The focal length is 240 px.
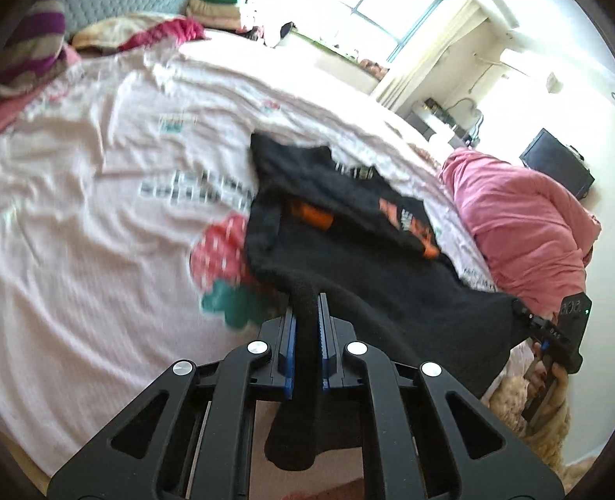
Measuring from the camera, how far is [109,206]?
6.64 inches

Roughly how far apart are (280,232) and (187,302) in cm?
12.1

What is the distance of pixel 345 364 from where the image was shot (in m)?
0.075

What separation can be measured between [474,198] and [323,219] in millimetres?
686

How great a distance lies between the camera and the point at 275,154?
1.126 feet

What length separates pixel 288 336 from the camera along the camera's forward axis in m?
0.089

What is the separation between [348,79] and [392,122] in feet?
5.817

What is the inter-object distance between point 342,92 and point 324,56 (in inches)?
66.69

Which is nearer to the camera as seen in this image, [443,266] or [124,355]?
[124,355]

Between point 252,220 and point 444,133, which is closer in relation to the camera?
point 252,220

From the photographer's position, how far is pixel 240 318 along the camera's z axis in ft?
0.590

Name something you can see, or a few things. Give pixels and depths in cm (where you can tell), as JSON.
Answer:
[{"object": "pink bedsheet", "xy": [91, 214]}, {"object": "pink duvet", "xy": [521, 217]}, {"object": "small black shirt", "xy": [345, 245], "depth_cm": 29.7}]

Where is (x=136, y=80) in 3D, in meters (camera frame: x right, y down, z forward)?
(-0.339, -0.334, 0.294)

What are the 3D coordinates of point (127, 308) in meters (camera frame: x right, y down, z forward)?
(-0.128, 0.043, 0.134)

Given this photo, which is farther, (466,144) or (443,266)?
(466,144)

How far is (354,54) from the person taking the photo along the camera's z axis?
2.189 metres

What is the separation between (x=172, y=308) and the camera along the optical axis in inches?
6.11

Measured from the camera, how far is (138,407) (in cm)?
4.5
